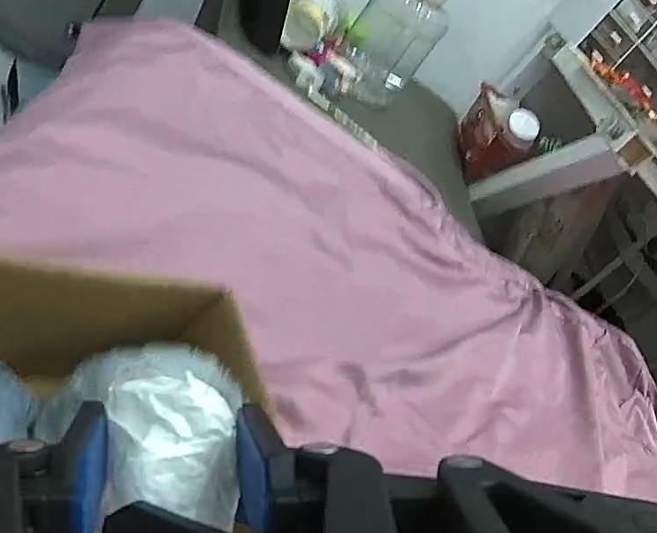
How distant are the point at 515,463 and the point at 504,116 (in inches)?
24.27

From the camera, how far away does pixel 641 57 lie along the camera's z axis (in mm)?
970

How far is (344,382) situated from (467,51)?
2.917ft

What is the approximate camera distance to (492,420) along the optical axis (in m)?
0.56

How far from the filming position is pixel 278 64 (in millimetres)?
858

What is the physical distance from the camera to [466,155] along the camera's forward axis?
102.8 cm

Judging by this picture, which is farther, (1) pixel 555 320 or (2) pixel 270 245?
(1) pixel 555 320

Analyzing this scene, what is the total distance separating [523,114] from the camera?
94.7 centimetres

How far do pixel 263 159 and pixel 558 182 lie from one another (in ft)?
1.54

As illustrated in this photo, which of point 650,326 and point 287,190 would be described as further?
point 650,326

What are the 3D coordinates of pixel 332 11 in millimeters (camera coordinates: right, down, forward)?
(19, -384, 954)

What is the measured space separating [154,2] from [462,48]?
1.940 feet

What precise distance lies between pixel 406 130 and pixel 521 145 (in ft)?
0.59

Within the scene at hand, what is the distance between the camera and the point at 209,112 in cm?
55.8

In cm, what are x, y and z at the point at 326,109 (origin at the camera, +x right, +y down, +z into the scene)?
(0.2, -20.2, 83.8)

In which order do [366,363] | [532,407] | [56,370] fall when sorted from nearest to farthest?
[56,370], [366,363], [532,407]

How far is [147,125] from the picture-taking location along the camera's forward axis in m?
0.49

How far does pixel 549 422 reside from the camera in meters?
0.62

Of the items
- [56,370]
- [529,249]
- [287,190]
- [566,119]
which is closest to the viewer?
[56,370]

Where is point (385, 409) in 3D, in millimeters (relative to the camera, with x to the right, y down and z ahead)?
(45, 104, 479)

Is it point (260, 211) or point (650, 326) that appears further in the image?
point (650, 326)

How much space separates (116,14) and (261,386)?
111.1 cm

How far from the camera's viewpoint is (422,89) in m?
1.17
